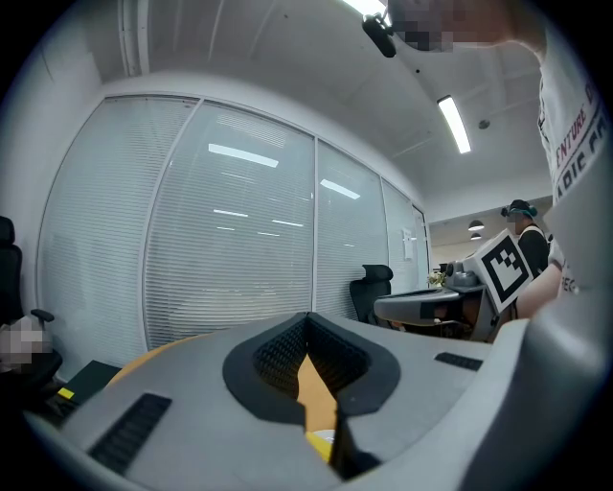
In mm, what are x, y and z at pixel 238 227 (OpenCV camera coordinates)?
(-417, -101, 848)

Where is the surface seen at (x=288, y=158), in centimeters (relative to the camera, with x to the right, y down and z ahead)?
(-14.4, -71.1, 110.1)

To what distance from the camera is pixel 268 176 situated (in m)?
0.989

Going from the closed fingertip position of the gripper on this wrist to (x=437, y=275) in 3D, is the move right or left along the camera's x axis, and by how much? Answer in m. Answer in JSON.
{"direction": "right", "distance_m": 1.212}

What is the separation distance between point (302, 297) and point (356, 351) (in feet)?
3.249

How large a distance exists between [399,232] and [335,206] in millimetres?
1295

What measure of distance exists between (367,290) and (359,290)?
8.9 centimetres

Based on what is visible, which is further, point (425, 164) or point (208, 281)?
point (425, 164)

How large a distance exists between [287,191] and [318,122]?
1.105 m

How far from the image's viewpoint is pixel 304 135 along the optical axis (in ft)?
4.037

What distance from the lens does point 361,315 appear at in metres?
1.065

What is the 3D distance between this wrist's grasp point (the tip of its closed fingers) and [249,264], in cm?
82.7

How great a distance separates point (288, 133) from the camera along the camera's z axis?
1.141 m

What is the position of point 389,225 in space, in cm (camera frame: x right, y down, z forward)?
(110.2, -24.0, 175.5)

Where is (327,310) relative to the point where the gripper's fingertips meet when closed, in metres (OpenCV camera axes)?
(0.157, 0.469, 0.963)

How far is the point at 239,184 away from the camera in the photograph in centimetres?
87.8

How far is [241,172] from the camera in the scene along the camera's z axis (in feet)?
2.929

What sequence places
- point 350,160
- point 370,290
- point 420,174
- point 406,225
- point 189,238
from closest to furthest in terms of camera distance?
point 189,238, point 370,290, point 350,160, point 406,225, point 420,174

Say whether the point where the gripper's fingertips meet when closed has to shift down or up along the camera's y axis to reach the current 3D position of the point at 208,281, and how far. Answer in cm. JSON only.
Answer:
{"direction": "down", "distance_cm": 16.1}

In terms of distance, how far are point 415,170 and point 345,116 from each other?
7.570ft

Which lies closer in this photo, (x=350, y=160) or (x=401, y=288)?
(x=350, y=160)

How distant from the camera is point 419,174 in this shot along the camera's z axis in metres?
2.885

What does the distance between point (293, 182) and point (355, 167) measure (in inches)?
37.16

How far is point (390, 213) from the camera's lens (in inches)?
71.81

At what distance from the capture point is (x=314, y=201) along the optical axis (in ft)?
3.804

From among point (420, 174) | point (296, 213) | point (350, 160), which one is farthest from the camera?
point (420, 174)

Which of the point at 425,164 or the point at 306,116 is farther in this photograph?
the point at 425,164
